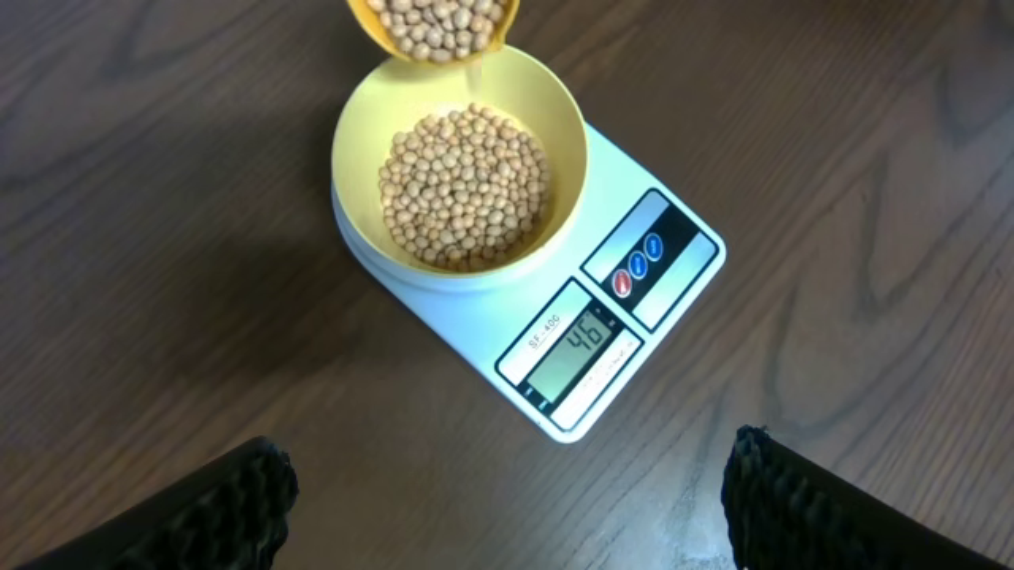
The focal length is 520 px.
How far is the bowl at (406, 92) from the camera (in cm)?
25.1
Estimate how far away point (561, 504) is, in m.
0.283
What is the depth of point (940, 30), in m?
0.361
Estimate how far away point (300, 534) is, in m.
0.275
